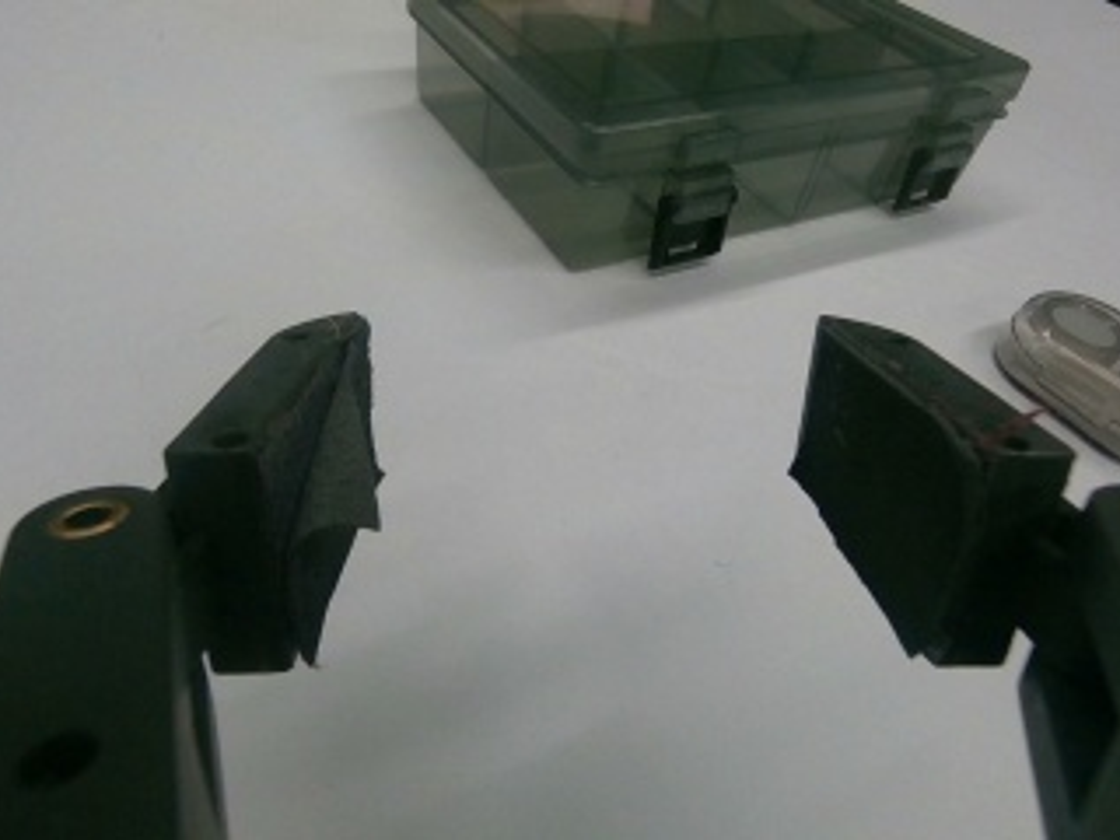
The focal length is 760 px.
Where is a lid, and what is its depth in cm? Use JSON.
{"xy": [649, 85], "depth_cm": 23.3}
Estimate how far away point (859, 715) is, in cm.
15.3
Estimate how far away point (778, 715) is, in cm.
15.0
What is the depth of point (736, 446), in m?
0.198
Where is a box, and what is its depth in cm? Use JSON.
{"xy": [677, 124], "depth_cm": 21.4}
